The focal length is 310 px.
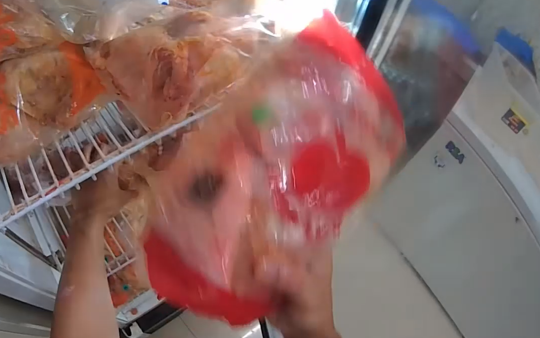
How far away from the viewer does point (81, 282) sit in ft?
0.910

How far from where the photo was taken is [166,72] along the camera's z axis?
10.92 inches

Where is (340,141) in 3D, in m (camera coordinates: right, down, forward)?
(0.049, -0.018, 0.209)

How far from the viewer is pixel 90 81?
0.290 m

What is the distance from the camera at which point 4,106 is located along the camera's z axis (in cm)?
23.0

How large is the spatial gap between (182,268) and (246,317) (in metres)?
0.068

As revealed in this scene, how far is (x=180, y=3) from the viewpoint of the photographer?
35.3cm

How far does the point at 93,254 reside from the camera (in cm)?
31.7

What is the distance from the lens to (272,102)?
8.07 inches

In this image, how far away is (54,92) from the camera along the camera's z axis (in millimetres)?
266

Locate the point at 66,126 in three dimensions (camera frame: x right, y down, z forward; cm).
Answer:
(-21.1, -4.6, 27.5)

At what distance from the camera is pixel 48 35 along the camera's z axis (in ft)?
0.807

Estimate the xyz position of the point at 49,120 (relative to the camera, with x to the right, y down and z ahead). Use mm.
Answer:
(-230, -53, 266)

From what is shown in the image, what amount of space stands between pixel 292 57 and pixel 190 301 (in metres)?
0.180
